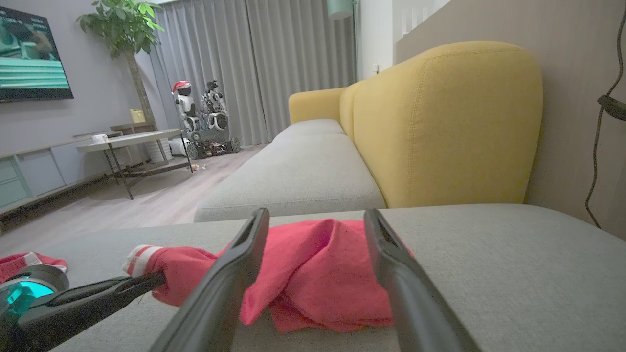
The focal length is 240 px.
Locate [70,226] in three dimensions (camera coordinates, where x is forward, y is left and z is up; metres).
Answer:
(1.518, 1.592, -0.204)

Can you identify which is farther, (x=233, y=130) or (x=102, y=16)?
(x=233, y=130)

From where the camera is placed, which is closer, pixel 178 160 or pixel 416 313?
pixel 416 313

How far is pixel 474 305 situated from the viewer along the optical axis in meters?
0.238

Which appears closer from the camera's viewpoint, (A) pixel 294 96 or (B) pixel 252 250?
(B) pixel 252 250

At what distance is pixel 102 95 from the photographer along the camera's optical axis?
259.7 cm

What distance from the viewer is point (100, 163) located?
221.1cm

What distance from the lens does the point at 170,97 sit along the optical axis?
11.763ft

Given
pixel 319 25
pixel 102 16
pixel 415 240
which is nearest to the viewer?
pixel 415 240

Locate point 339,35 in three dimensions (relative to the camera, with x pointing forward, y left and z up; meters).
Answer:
(3.276, -0.348, 2.190)

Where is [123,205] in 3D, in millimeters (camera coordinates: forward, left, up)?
(1794, 1440, -73)

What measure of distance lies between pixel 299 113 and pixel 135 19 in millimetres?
2113

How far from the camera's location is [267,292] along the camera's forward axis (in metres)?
0.192

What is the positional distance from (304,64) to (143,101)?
85.76 inches

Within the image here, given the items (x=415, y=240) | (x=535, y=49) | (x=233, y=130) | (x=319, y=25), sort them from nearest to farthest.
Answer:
(x=415, y=240) < (x=535, y=49) < (x=319, y=25) < (x=233, y=130)

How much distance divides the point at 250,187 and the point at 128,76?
3.421 meters

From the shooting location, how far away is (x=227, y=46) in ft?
11.056

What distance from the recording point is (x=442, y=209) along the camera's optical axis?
1.537ft

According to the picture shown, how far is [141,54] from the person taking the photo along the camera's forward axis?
318.5 cm

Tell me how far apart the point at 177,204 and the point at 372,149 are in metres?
1.449

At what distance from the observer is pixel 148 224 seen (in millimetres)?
1429

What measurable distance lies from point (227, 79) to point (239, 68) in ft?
0.820

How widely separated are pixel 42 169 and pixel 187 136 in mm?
1688
